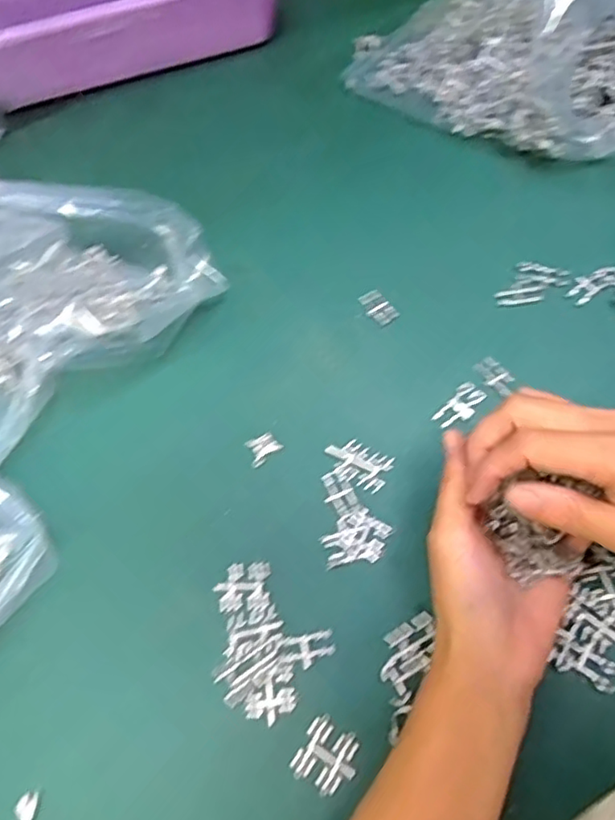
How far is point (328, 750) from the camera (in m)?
0.315
